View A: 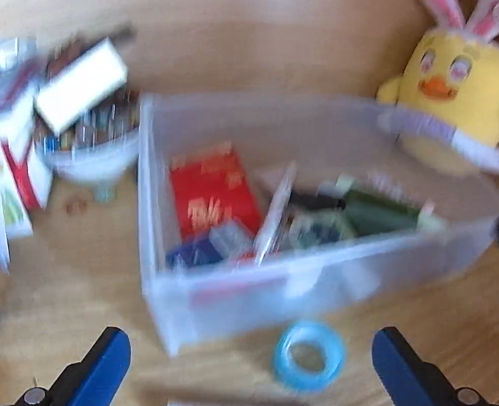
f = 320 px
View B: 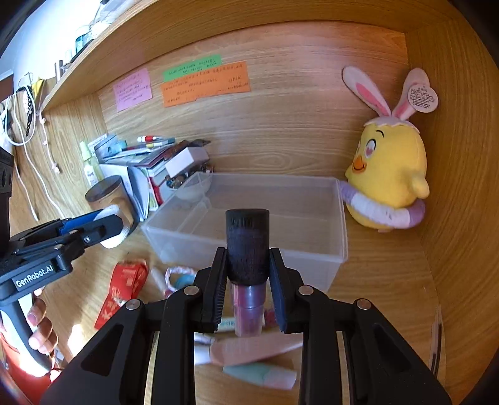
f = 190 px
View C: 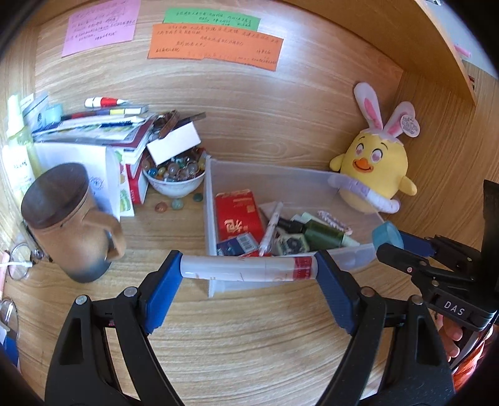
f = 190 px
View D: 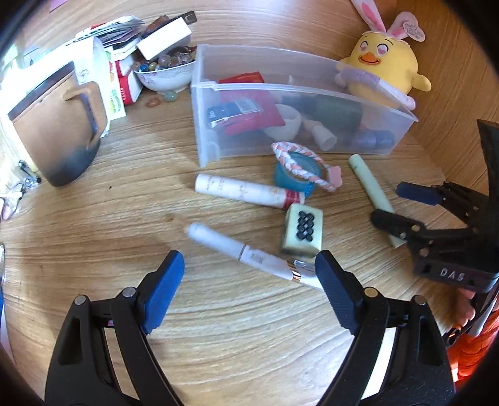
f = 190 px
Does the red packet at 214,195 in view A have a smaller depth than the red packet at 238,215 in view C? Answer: Yes
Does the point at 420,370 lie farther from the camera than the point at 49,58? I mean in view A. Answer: No
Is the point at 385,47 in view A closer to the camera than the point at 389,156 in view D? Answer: No
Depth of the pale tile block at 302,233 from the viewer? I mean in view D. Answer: 0.121 metres
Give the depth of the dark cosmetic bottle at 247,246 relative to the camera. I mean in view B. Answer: 0.103 metres
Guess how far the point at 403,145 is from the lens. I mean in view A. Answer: 0.307 metres
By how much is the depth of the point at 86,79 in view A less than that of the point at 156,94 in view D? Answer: 0.035 metres
